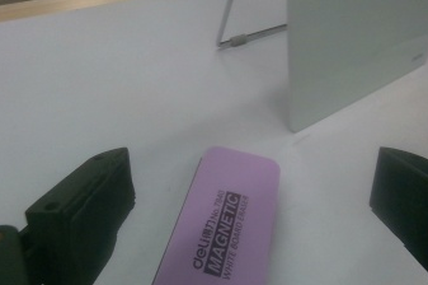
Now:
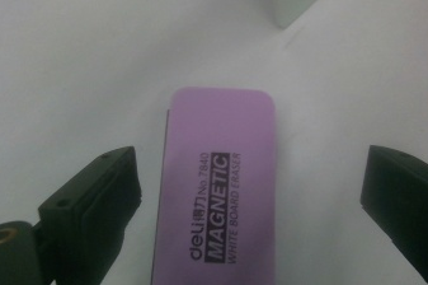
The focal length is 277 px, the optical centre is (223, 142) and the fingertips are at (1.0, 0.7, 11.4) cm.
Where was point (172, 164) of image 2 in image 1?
[194, 193]
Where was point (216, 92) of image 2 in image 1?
[238, 153]
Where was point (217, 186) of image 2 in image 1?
[226, 215]
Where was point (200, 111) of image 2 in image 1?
[224, 162]
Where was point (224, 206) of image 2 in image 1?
[228, 232]
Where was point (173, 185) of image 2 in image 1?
[192, 207]
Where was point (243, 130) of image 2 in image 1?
[254, 181]
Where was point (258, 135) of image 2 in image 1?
[265, 187]
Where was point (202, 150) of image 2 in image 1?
[220, 188]
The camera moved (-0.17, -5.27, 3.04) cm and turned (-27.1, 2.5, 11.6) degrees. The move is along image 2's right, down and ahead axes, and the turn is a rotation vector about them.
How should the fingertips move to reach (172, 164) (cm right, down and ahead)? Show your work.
In image 1: (194, 193)
Lens distortion: small
Corrected for the turn = (194, 193) rotated by (27.1, -2.5, -11.6) degrees = (178, 66)
Parallax in y = 66 - 164 = -98 px
Pixels from centre = 66 - 142 = -76 px
Depth = (focal length * move down - pixels from centre * move ahead) / parallax = (277 * (-5.27) - (-76) * 3.04) / (-98) = (-1459.79 - (-231.04)) / (-98) = -1228.75 / (-98) = 12.5 cm
Right of the camera = (x - centre x) * depth / focal length = (172 - 223) * 12.5 / 277 = -2.3 cm
Down from the camera = (y - centre y) * depth / focal length = (164 - 142) * 12.5 / 277 = 1.0 cm
From the fingertips = (right, down, depth) - fingertips = (-2.3, 1.0, 12.5) - (1.0, 0.7, 11.4) = (-3.3, 0.3, 1.1) cm
Between the fingers? maybe
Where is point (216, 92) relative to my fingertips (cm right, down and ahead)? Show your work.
In image 1: (238, 153)
Lens distortion: small
Corrected for the turn = (238, 153) rotated by (27.1, -2.5, -11.6) degrees = (214, 12)
Parallax in y = 12 - 92 = -80 px
Pixels from centre = 12 - 142 = -130 px
Depth = (focal length * move down - pixels from centre * move ahead) / parallax = (277 * (-5.27) - (-130) * 3.04) / (-80) = (-1459.79 - (-395.2)) / (-80) = -1064.59 / (-80) = 13.3 cm
Right of the camera = (x - centre x) * depth / focal length = (216 - 223) * 13.3 / 277 = -0.3 cm
Down from the camera = (y - centre y) * depth / focal length = (92 - 142) * 13.3 / 277 = -2.4 cm
From the fingertips = (right, down, depth) - fingertips = (-0.3, -2.4, 13.3) - (1.0, 0.7, 11.4) = (-1.3, -3.1, 1.9) cm
Between the fingers? no
